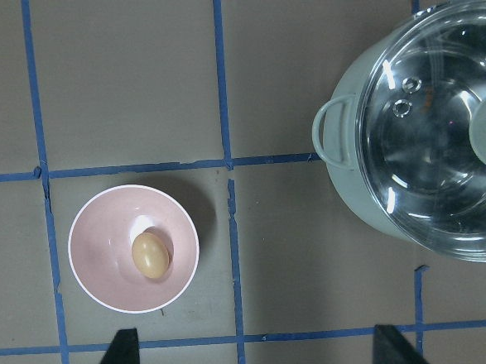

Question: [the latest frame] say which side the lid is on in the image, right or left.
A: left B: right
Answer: B

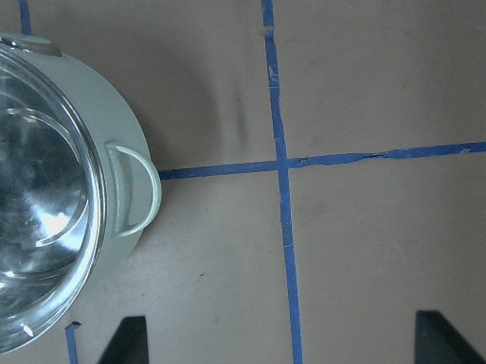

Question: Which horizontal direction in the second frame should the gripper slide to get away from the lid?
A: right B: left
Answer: A

